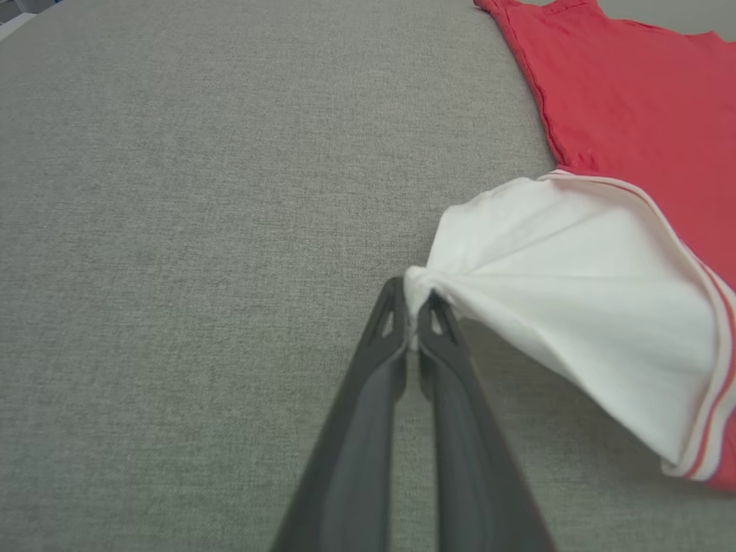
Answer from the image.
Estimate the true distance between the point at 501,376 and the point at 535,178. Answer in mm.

117

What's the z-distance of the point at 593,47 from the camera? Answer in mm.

288

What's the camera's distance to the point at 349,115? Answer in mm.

224

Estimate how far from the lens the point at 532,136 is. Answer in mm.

221

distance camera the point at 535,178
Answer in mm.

203

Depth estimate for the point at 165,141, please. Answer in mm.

210

